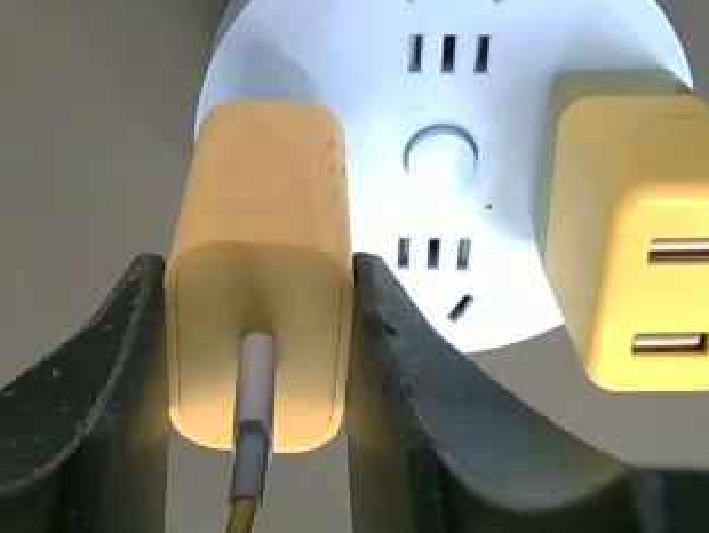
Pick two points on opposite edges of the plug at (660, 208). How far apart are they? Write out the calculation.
Real size ≈ 5.1 cm
Endpoints: (660, 92), (660, 390)
Size in pixels = 390 − 92 = 298 px
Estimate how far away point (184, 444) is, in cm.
25.3
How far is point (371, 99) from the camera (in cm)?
17.4
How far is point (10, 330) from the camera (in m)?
0.24
